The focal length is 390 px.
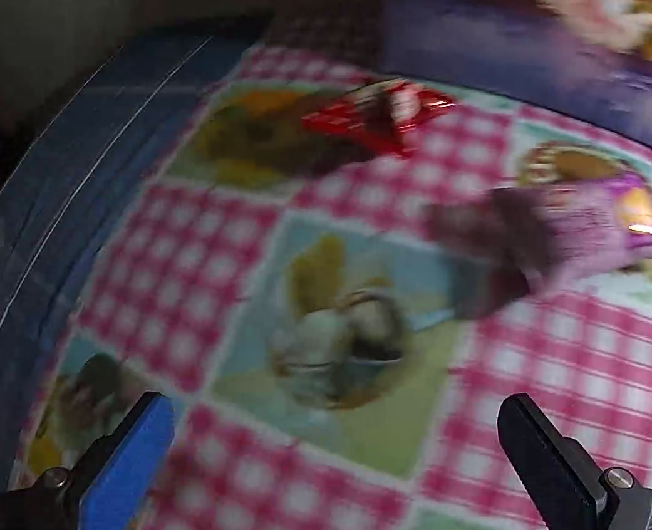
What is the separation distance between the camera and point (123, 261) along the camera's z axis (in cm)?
25.0

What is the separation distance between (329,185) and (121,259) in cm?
15.7

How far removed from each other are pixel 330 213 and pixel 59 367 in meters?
0.22

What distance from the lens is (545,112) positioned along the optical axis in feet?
0.77

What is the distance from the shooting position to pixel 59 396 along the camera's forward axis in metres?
0.21

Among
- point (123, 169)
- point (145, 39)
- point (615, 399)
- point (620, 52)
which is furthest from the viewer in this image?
point (145, 39)

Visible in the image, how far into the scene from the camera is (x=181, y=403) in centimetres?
19.3

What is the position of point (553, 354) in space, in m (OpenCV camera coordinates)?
(0.114, 0.043, 0.165)

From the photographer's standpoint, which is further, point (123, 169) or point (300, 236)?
point (123, 169)

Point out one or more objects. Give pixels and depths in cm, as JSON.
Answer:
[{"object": "purple pack", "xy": [585, 225], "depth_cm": 15.5}]

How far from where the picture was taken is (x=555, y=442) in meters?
0.07

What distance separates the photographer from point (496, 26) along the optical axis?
21.2 cm

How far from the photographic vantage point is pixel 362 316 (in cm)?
19.6

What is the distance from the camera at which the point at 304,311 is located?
0.668ft

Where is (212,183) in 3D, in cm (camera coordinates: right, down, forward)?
(-8.1, -5.9, 26.3)

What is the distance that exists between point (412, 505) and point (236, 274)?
0.16 meters

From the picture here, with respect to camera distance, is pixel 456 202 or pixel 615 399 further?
pixel 456 202

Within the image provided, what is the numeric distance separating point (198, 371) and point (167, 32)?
478 mm
